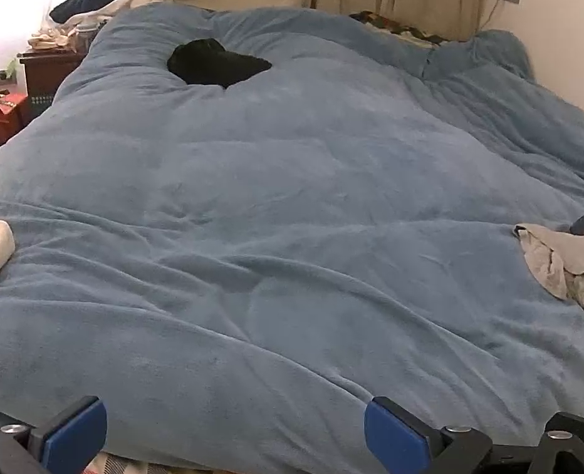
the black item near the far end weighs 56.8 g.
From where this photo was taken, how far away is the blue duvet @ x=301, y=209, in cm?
64.2 cm
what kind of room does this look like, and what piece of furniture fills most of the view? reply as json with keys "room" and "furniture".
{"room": "bedroom", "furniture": "bed"}
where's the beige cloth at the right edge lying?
on the blue bedding
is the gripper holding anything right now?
no, its jaws are open with nothing held between them.
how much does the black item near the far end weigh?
56.8 g
